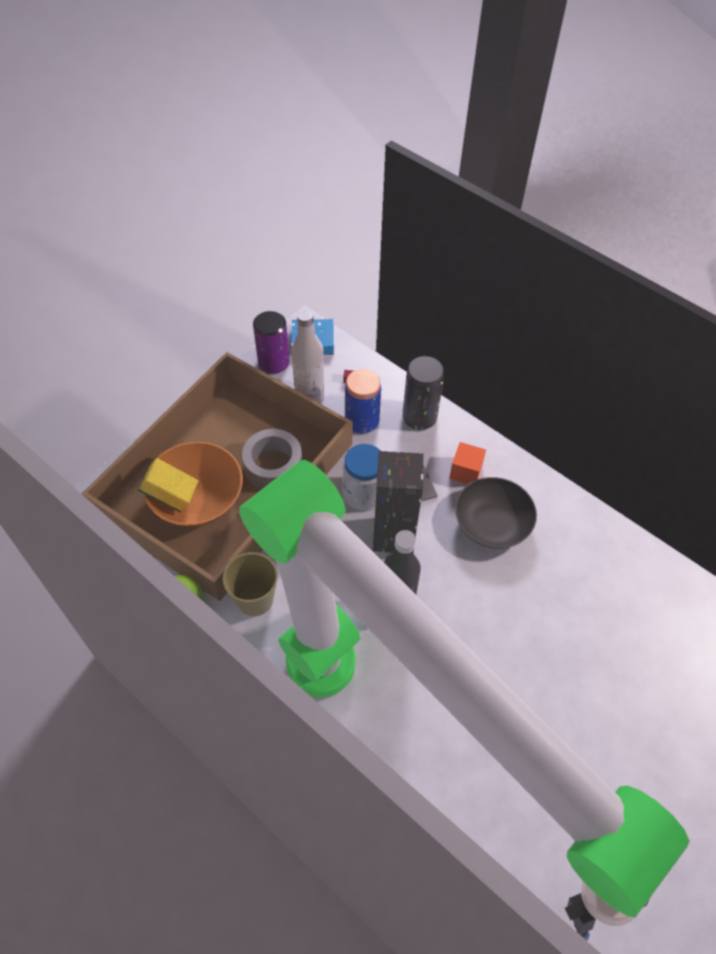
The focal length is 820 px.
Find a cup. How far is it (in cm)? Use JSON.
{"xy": [251, 582], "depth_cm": 142.0}
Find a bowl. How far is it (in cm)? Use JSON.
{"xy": [495, 512], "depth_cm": 150.8}
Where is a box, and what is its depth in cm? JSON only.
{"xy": [397, 497], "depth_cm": 130.5}
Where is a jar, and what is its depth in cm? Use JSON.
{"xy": [360, 476], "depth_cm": 141.8}
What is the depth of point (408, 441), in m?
1.60
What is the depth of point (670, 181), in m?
3.00
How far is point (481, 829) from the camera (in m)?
1.22
